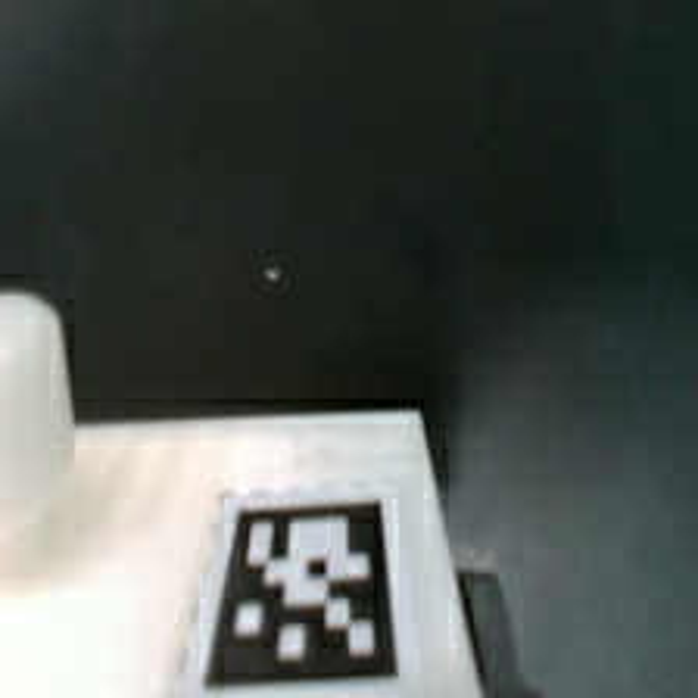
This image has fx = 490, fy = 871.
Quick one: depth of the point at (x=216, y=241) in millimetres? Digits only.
89
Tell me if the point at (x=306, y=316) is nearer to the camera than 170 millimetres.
yep
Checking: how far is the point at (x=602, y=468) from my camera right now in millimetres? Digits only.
96
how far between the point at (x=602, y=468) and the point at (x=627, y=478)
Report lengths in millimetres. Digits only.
5
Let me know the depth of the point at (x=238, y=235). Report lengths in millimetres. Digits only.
89
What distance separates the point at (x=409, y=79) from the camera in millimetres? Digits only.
84
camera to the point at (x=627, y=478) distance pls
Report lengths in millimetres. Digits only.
96
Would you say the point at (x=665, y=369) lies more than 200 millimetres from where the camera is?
nope
